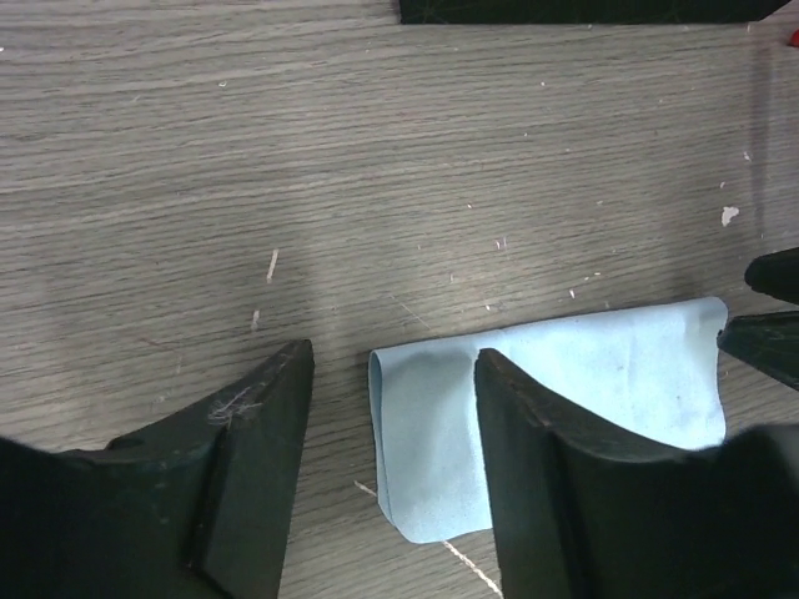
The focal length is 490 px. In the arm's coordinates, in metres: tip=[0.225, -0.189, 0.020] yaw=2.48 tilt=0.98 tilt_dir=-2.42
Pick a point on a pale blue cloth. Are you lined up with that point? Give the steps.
Pale blue cloth: at (639, 367)
Where the gripper would land if lowered vertically: (383, 356)
Gap right in the image: about 0.098 m
Gap up in the image: about -0.004 m
Image right, in the arm's axes = (cos(yaw), sin(yaw)) = (cos(2.48), sin(2.48)) = (-0.789, 0.614)
Image up, in the arm's axes = (-sin(yaw), cos(yaw)) = (-0.614, -0.789)
Move = gap right * image right + gap up * image up = 0.098 * (-0.789, 0.614) + (-0.004) * (-0.614, -0.789) = (-0.075, 0.063) m
Goal = tip + move = (0.225, -0.189) + (-0.075, 0.063) = (0.150, -0.126) m
Length of the move = sqrt((-0.075)^2 + 0.063^2) = 0.098 m
Lined up (within 0.02 m)? 0.098 >= 0.02, so no
